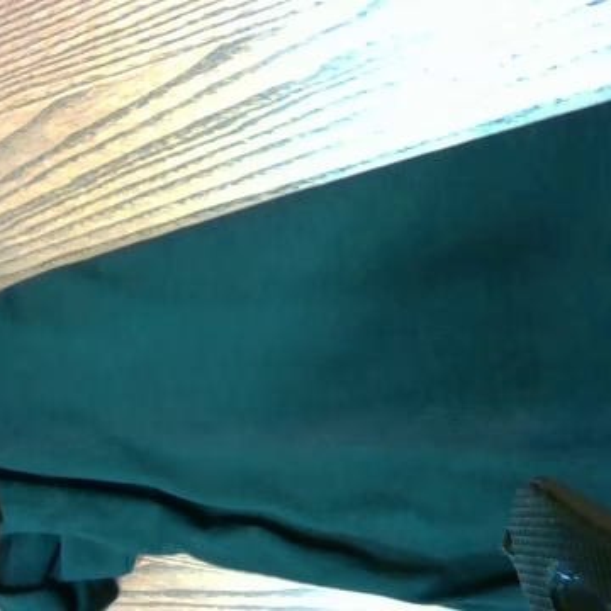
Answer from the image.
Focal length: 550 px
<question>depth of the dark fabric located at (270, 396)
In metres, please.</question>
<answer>0.276</answer>
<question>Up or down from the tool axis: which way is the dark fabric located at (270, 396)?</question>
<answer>down</answer>
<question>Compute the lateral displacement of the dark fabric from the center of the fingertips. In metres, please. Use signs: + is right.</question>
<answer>0.008</answer>
